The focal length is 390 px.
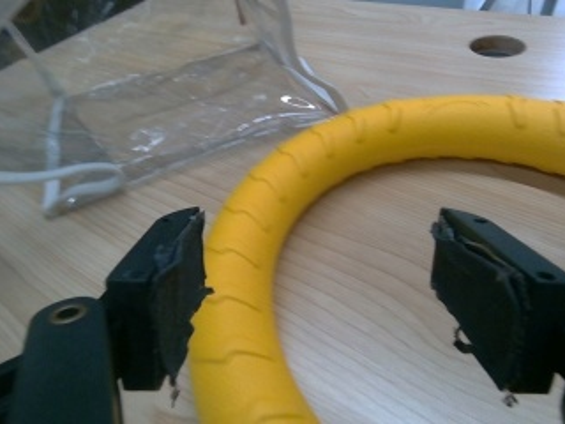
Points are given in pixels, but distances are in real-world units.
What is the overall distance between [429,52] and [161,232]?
0.38 metres

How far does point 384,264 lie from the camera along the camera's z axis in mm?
216

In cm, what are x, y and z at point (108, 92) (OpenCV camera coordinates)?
(-18.5, -12.6, 40.7)

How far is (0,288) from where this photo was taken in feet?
0.80

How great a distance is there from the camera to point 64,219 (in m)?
0.28

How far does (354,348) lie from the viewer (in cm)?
18.6

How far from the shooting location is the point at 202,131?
32.8cm

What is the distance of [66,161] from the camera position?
330 millimetres

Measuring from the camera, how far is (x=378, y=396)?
0.17 metres

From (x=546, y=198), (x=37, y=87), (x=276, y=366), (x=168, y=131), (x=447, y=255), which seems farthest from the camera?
(x=37, y=87)

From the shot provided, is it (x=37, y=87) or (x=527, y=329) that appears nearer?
(x=527, y=329)

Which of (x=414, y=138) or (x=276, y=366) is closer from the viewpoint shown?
(x=276, y=366)

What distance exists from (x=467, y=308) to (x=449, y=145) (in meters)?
0.19

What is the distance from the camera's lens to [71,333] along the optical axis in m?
0.06

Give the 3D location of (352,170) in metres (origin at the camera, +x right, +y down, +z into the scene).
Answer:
(0.045, -0.027, 0.248)

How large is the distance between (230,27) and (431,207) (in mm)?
376
